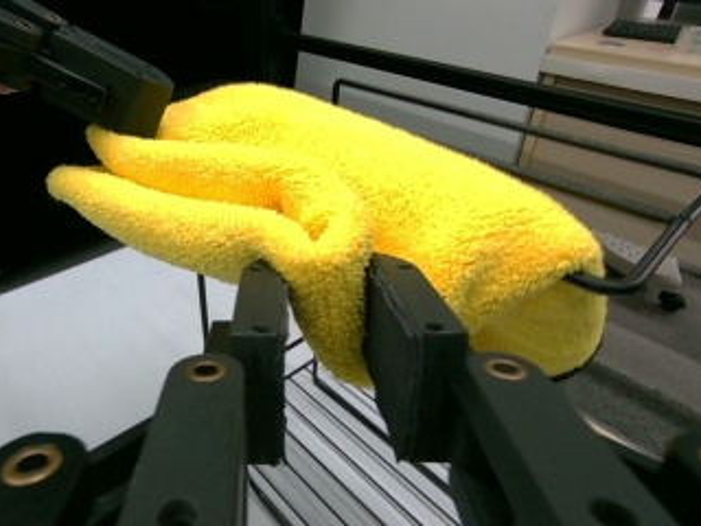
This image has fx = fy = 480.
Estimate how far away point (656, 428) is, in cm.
111.5
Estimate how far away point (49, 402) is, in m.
0.409
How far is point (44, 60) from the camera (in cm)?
15.2
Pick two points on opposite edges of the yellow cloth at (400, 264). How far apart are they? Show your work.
Real size ≈ 15.3 cm
Opposite edges: (124, 136), (591, 354)
Apparent size = √((591 − 124)² + (354 − 136)²) = 515 px
